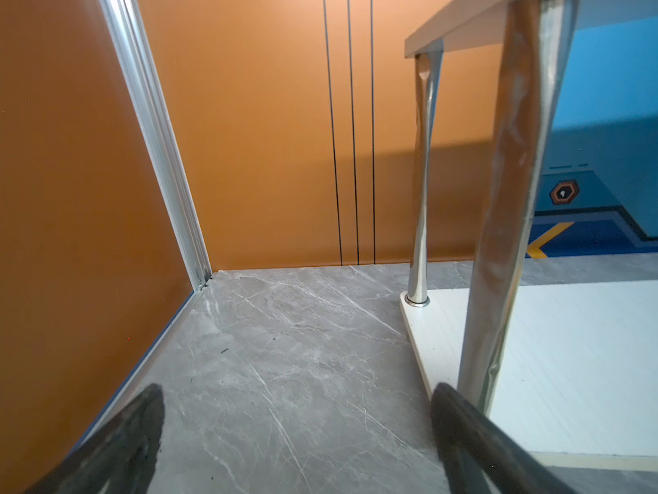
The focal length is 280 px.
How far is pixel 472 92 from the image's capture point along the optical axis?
0.492 meters

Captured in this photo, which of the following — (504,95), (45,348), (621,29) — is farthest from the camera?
(621,29)

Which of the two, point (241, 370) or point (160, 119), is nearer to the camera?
point (241, 370)

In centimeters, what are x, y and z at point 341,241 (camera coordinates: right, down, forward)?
(2.2, -1.2, 61.7)

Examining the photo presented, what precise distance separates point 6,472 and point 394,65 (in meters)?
0.726

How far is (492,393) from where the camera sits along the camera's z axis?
0.713 feet

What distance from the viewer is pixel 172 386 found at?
0.366 meters

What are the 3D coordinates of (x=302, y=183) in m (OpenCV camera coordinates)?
(-0.058, -0.122, 0.564)

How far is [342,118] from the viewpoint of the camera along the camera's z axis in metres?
0.511

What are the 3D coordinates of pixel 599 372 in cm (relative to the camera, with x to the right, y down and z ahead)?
(24.5, 10.7, 28.6)

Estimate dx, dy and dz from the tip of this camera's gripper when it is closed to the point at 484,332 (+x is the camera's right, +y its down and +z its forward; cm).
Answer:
(11.3, 0.4, 10.4)

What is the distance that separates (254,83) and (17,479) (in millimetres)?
607

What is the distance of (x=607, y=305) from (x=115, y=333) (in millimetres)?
673

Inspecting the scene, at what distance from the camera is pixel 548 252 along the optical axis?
61.3cm

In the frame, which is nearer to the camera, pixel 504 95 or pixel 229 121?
pixel 504 95

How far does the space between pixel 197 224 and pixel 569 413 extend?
0.637 m

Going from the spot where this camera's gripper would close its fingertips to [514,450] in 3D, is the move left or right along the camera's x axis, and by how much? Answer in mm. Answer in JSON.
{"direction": "right", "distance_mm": 55}

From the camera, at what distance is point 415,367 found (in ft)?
1.240

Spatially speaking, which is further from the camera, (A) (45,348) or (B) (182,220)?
(B) (182,220)

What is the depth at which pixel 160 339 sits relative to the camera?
514mm

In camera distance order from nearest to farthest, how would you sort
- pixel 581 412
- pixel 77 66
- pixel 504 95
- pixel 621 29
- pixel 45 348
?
pixel 504 95, pixel 581 412, pixel 45 348, pixel 77 66, pixel 621 29

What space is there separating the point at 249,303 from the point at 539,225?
58.2 cm

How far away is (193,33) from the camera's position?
0.456 meters

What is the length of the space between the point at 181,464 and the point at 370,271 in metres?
0.418

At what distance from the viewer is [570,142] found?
52.4 centimetres

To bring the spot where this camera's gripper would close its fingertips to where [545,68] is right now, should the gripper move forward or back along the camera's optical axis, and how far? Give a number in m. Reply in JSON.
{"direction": "forward", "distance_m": 0.037}

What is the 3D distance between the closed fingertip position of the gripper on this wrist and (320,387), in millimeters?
290
